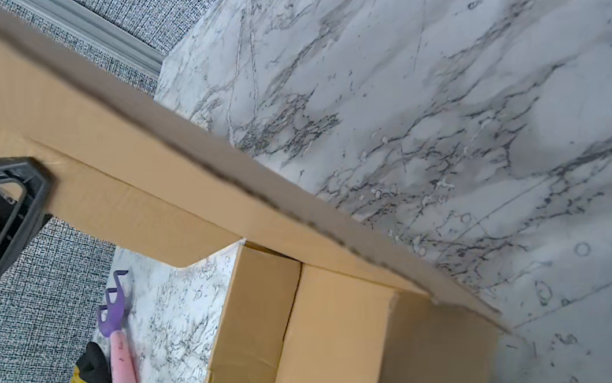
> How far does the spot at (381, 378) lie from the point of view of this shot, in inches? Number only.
3.7
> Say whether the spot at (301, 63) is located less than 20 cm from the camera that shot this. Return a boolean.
False
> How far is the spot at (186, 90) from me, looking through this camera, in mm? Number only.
634
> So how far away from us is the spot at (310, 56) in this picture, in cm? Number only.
37.5
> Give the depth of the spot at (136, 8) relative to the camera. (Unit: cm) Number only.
76.7
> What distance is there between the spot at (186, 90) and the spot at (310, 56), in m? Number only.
0.325
